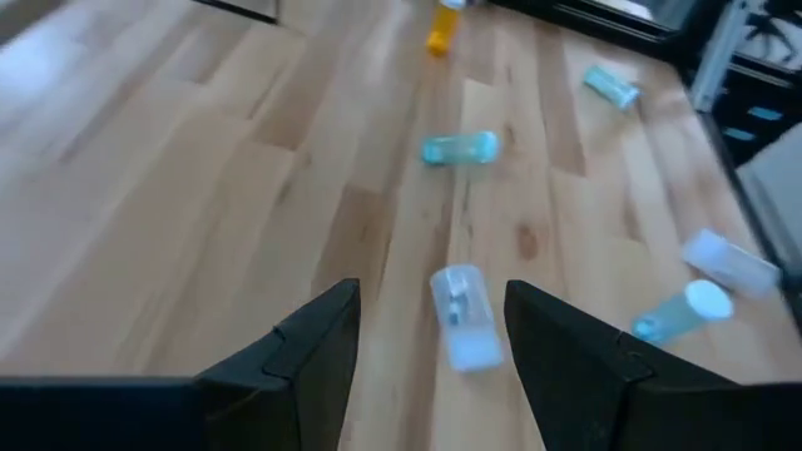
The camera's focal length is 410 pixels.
Because of the white cap at (708, 301), which side of the frame is the risky lane, left or right?
=> Right.
Of the white cap at (708, 301) or the blue bottle at (455, 149), which one would someone be wrong to call the one on the right in this photo?
=> The blue bottle.
